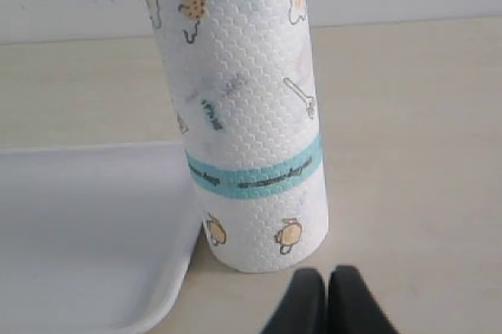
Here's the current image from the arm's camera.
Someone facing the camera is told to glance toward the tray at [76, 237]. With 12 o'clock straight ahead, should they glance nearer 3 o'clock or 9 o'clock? 3 o'clock.
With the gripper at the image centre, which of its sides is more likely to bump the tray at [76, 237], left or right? Left.
